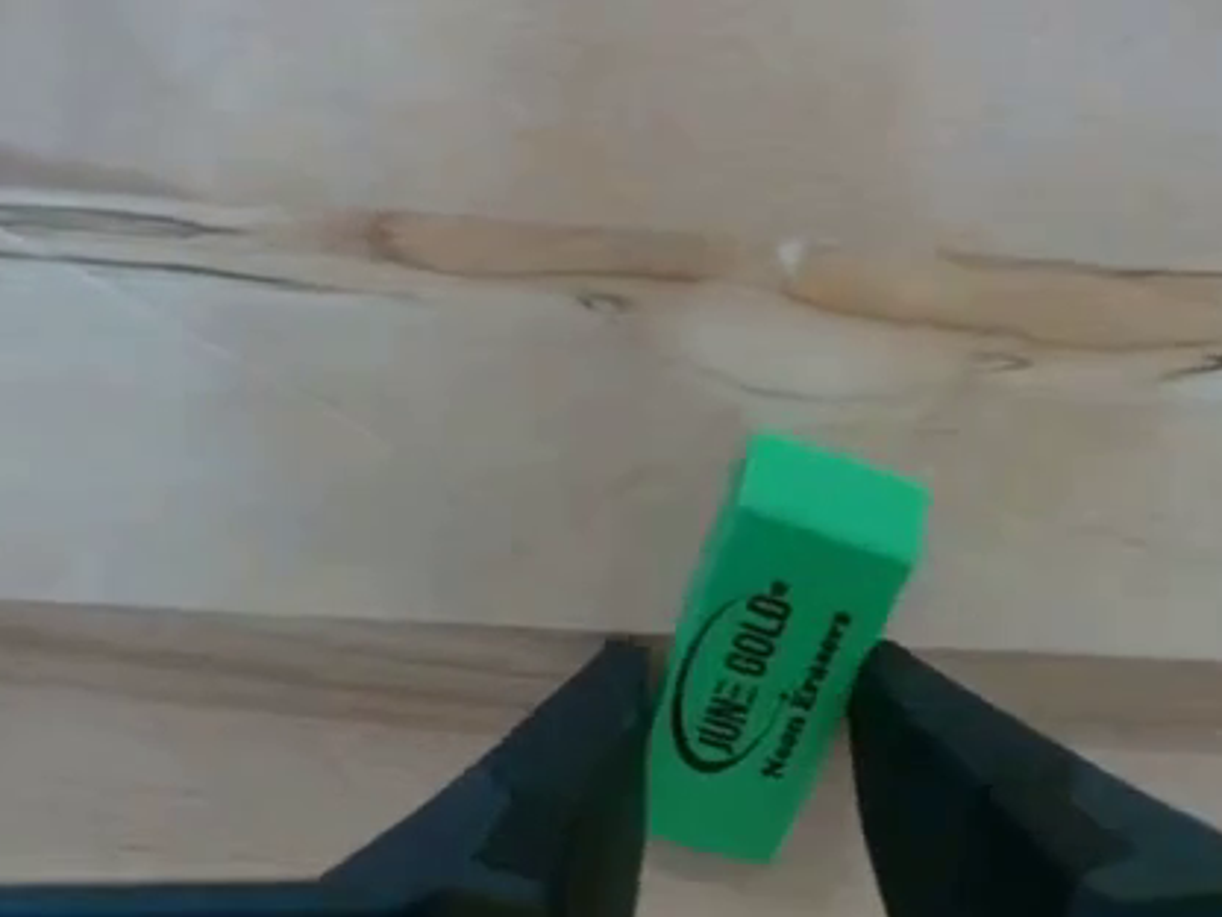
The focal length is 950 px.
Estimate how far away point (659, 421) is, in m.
0.091
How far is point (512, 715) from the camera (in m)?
0.105
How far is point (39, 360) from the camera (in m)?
0.088
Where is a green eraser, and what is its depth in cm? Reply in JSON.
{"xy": [776, 651], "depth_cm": 9.6}
